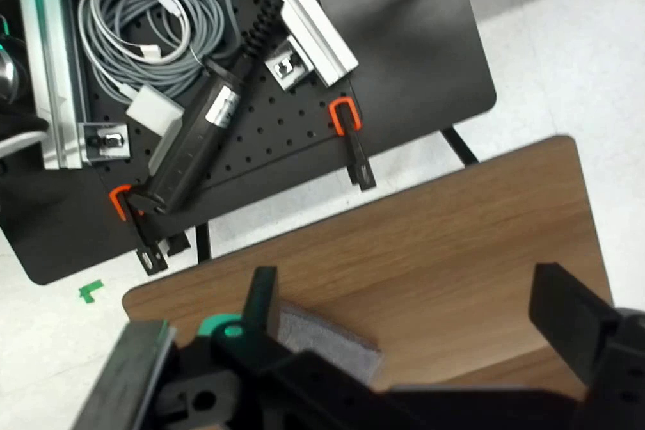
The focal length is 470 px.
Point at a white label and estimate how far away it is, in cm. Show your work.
Position in the image: (224, 106)
Edge pixels: (214, 124), (233, 91)
Span in pixels = sqrt((233 - 214)**2 + (124 - 91)**2) = 38 px
Physical span ~ 4.0 cm
Distance from the camera = focal length * physical span / span in pixels = 470 * 4.0 / 38 = 49.5 cm
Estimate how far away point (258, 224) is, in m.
1.34
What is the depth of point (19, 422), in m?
1.46
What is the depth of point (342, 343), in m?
0.63
